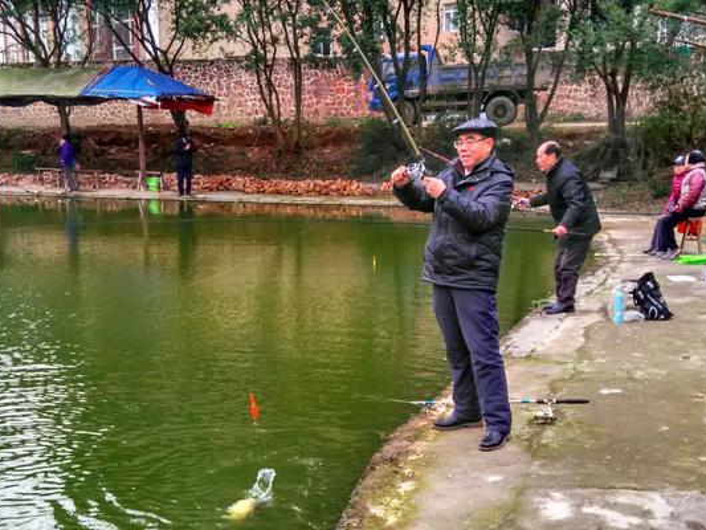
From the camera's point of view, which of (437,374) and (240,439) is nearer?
(240,439)

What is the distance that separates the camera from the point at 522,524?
3.91 meters

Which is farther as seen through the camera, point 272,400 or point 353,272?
point 353,272

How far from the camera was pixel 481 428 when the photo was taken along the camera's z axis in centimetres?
512

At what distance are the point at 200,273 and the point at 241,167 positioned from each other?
1365 cm

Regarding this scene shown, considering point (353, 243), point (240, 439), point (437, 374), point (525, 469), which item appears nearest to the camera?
point (525, 469)

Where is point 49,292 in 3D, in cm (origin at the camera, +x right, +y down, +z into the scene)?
(-314, 28, 966)

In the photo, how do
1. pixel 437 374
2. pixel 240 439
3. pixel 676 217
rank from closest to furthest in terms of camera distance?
1. pixel 240 439
2. pixel 437 374
3. pixel 676 217

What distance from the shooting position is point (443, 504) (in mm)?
4152

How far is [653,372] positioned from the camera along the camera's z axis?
20.1ft

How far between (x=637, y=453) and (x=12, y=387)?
4.14 meters

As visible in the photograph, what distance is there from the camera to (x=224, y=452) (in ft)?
17.1

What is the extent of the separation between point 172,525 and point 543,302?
5.27 m

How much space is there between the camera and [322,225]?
15.7 meters

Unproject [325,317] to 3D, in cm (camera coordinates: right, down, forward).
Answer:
(-25, 48, 849)

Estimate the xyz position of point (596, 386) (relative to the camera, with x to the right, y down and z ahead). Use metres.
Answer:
(1.52, 0.76, 5.85)

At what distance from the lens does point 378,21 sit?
807 inches

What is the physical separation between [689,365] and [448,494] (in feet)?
9.00

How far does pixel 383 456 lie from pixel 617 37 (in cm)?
1414

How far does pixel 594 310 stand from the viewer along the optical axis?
8.14m

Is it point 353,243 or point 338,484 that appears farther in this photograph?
point 353,243

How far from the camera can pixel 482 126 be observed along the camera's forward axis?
15.4 ft

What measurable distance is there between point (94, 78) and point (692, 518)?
19824mm
